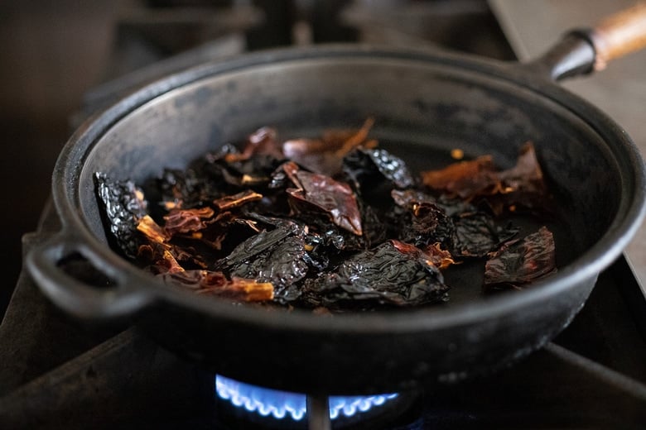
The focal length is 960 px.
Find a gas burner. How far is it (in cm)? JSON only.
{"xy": [298, 407], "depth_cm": 46.3}
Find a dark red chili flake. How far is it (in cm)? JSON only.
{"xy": [521, 261], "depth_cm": 48.0}
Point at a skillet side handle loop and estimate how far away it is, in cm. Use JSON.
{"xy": [80, 289], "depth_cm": 38.6}
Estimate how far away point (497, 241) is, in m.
0.503
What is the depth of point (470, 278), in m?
0.487
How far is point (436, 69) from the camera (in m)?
0.603
